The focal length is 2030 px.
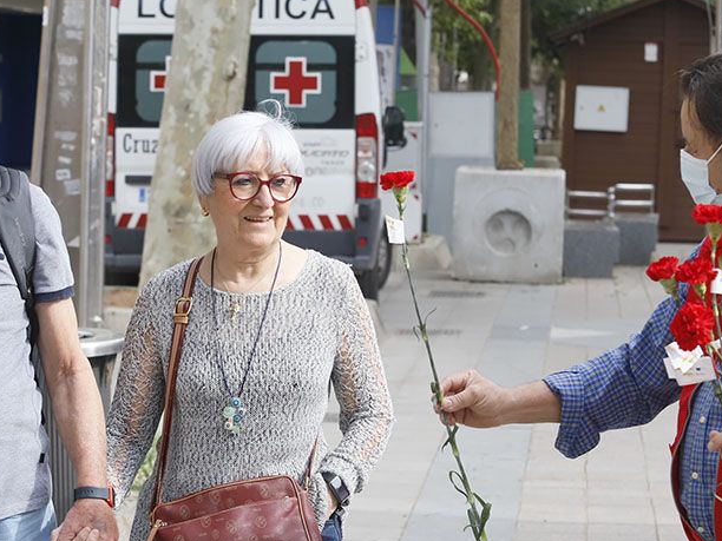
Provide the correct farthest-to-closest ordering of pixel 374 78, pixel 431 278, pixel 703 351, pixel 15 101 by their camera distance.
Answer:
pixel 15 101
pixel 431 278
pixel 374 78
pixel 703 351

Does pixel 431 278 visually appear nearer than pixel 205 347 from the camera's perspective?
No

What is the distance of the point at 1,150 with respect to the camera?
37.3 meters

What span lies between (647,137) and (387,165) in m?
6.10

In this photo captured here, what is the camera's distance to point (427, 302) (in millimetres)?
18320

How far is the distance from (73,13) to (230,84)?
368cm

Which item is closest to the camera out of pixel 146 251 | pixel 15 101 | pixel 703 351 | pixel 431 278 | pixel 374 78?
pixel 703 351

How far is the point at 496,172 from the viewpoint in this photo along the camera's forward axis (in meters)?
20.3

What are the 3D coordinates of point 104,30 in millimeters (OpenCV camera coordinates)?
(-1207, -1134, 9529)

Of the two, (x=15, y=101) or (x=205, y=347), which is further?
(x=15, y=101)

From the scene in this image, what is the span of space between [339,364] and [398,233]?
416 mm

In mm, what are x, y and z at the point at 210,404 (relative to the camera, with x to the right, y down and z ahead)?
(-282, 253, 3809)

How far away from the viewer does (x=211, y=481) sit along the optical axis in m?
3.80

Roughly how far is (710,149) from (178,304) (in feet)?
3.61

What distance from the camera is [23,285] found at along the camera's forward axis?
3.82m

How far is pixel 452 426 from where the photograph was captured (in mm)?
3873

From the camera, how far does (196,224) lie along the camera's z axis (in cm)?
1244

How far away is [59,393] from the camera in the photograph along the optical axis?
12.8 feet

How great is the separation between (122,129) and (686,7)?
40.0ft

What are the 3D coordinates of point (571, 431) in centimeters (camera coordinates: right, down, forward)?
(38, 29, 373)

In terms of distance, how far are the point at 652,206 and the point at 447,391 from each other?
900 inches

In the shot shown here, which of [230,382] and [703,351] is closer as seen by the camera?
[703,351]

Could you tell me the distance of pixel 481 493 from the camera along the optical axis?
30.0ft
